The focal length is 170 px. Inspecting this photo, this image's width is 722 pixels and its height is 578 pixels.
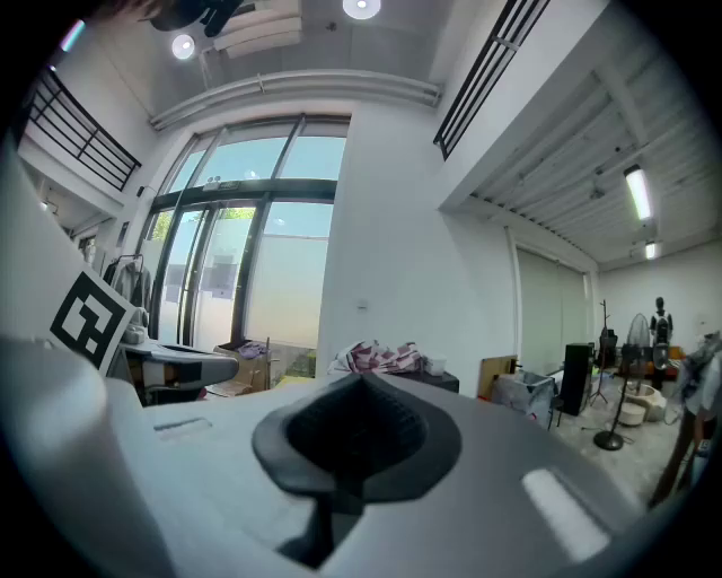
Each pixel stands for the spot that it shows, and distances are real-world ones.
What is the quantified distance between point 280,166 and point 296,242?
124.8cm

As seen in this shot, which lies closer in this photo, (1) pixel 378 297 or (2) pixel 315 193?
(1) pixel 378 297

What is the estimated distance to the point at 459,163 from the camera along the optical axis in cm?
127.7

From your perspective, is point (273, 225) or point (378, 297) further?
point (273, 225)

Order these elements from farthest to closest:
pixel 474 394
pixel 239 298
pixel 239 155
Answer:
pixel 239 155 > pixel 239 298 > pixel 474 394

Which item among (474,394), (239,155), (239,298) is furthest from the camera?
(239,155)

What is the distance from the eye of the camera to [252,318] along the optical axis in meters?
1.71

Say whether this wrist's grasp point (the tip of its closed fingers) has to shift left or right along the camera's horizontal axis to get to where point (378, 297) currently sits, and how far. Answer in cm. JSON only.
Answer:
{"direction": "right", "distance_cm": 14.9}

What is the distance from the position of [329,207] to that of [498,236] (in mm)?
2195

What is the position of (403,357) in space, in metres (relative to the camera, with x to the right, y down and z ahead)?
(0.205, 0.343, 0.822)

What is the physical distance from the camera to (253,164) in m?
1.96

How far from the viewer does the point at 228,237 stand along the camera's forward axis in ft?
5.96

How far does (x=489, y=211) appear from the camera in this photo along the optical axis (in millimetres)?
1737

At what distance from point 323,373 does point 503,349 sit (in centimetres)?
198.8

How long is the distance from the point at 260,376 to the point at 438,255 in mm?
1992

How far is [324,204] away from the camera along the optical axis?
6.498ft

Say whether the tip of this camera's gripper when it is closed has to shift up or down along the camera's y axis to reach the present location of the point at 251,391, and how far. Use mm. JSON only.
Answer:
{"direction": "down", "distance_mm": 749}

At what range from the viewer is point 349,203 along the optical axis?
165.2 centimetres

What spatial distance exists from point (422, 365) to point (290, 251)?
1756 mm

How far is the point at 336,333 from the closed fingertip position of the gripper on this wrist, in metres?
1.42

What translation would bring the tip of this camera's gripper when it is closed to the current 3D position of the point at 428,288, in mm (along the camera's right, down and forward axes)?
(641, -68, 1490)

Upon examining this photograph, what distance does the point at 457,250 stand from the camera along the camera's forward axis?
169.6cm

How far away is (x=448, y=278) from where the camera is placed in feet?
5.36

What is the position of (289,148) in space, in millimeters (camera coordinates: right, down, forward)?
(-1124, -2166, 2042)

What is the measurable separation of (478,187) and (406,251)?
49.00 inches

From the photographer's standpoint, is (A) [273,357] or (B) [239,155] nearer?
(A) [273,357]

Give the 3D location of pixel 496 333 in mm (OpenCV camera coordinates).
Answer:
(1512, 492, 1603)
